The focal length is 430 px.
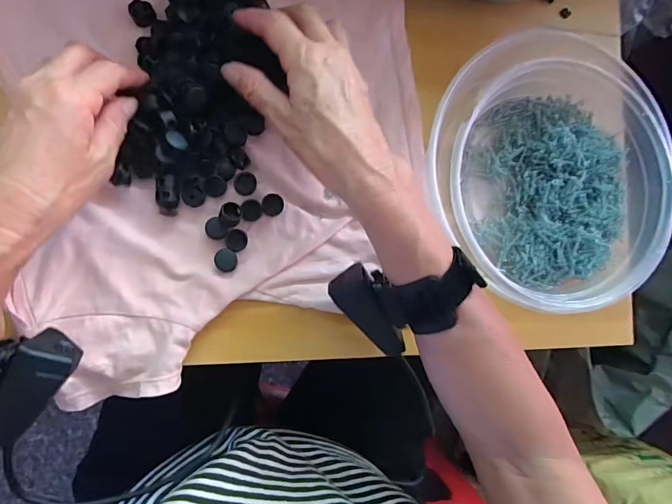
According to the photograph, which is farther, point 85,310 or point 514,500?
point 85,310

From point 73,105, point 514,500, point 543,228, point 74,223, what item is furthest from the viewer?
point 543,228

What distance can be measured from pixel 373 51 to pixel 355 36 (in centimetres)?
1.9

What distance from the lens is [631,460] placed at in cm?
69.3

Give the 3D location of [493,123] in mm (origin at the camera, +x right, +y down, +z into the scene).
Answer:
(138, -114, 391)

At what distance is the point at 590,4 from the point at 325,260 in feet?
1.193

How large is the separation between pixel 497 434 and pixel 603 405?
0.543 meters

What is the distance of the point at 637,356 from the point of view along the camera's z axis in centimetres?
77.4

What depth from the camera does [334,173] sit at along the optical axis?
0.848 feet

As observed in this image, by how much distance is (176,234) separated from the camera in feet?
1.034

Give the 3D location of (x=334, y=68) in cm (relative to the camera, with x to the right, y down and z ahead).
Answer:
(-0.1, -11.5, 26.9)

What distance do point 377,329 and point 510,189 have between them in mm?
179

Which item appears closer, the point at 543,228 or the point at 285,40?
the point at 285,40

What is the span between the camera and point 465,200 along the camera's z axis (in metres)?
0.386

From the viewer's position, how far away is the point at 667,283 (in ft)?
2.351

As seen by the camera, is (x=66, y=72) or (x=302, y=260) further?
(x=302, y=260)

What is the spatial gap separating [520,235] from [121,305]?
13.07 inches

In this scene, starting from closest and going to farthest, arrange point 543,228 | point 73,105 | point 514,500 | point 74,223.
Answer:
point 73,105 → point 514,500 → point 74,223 → point 543,228

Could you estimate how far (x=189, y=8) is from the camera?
0.305 meters

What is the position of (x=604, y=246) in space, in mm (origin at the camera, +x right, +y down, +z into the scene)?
(231, -5, 392)

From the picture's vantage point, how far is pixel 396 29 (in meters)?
0.370

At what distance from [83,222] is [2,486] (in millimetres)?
742

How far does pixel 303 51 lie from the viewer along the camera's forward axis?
26.5 centimetres
